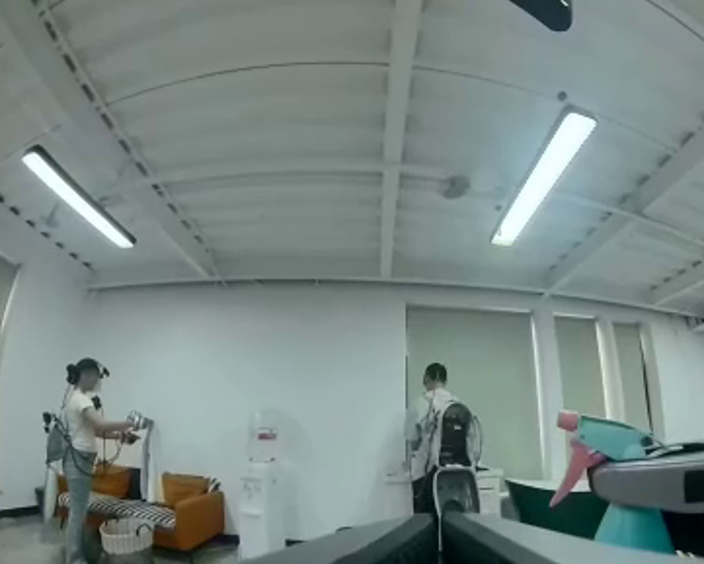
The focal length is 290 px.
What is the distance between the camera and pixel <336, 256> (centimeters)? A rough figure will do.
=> About 313 centimeters.
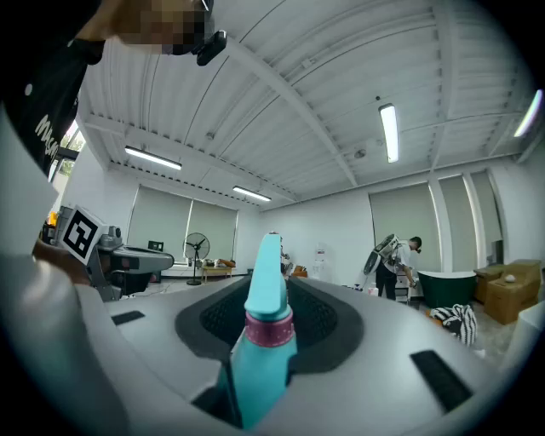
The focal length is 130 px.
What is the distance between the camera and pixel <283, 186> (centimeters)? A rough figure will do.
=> About 359 centimeters.
